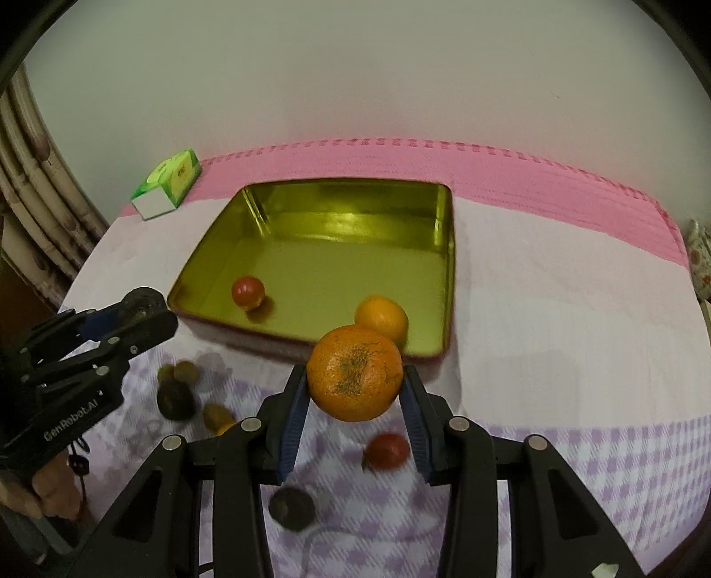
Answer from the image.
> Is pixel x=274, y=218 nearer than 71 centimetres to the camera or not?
yes
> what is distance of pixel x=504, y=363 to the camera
about 18.7 centimetres
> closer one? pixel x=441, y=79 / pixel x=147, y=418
pixel x=147, y=418
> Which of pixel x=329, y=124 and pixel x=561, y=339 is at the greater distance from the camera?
pixel x=329, y=124
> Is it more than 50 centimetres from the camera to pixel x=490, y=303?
no
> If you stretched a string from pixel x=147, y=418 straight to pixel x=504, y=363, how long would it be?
about 32.9 centimetres
